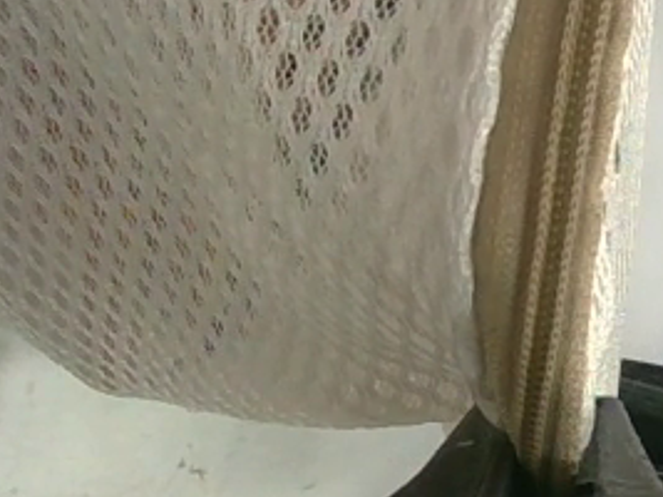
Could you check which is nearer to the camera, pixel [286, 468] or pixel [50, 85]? Pixel [50, 85] is closer.
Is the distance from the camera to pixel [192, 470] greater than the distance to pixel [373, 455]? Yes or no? No
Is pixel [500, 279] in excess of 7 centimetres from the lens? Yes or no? Yes
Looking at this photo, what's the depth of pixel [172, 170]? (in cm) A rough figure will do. 15 centimetres from the camera.
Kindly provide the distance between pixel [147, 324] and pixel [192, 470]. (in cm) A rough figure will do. That's roughly 18 centimetres.
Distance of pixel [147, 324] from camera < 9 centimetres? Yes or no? No
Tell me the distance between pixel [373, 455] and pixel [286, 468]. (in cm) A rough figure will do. Around 6 centimetres.
